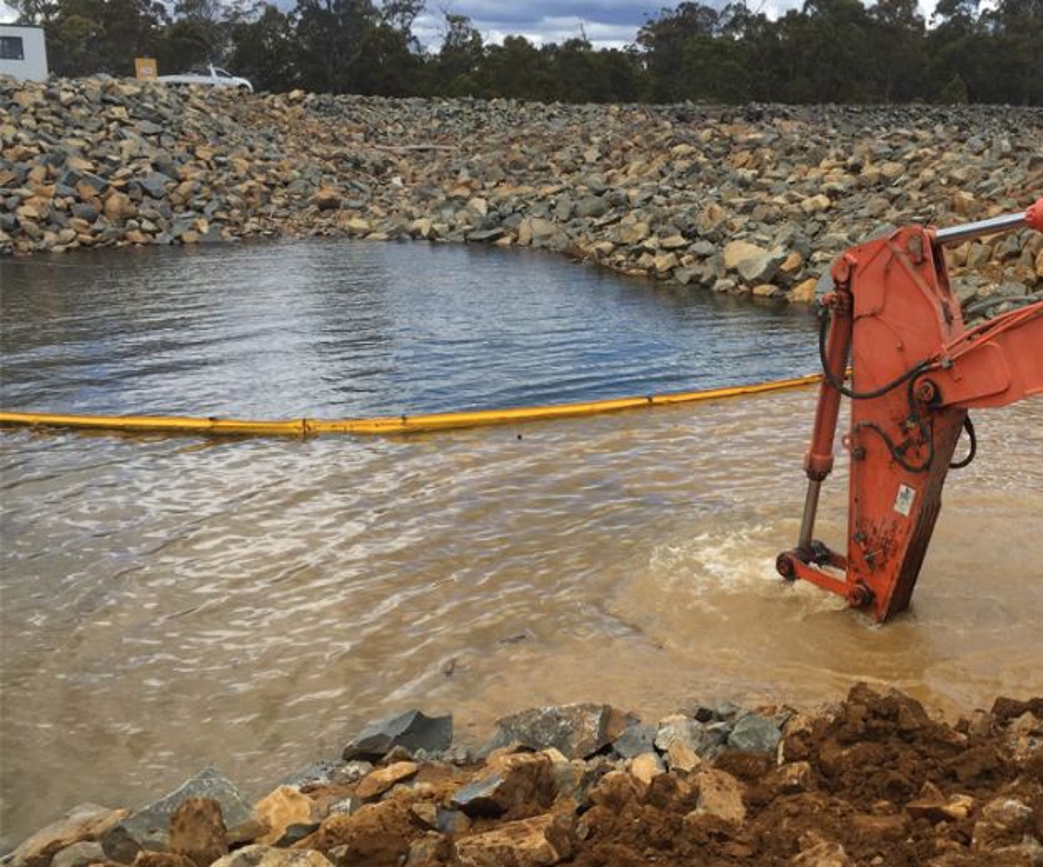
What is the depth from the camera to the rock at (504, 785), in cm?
371.3
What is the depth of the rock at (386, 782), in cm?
412.5
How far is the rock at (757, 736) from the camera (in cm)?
415.2
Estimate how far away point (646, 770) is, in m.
3.932
